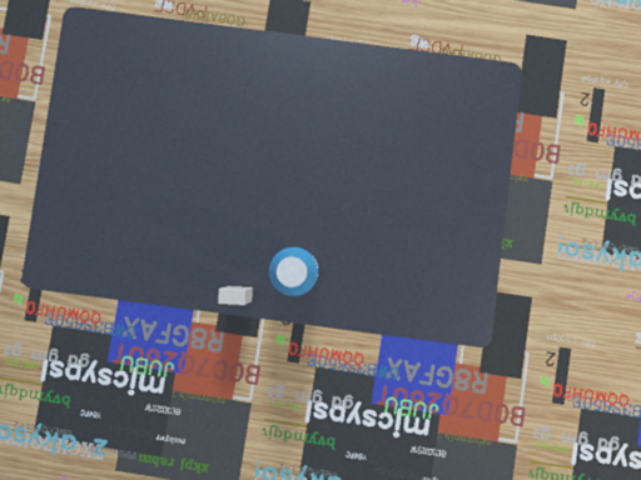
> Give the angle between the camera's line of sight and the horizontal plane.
87 degrees
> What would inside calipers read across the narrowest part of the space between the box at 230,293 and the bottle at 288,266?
3.2 centimetres
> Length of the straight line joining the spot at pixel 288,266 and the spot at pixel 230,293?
9.1 centimetres
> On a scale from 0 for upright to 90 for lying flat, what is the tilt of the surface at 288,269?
90 degrees
